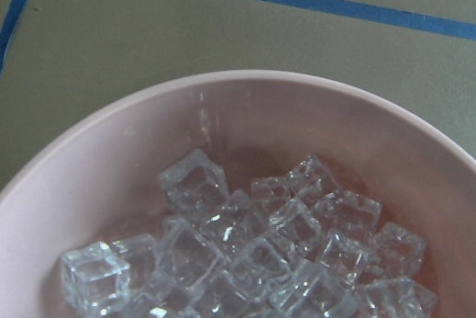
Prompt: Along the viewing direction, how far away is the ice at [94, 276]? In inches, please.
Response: 7.0 in

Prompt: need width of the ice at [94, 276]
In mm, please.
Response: 27 mm

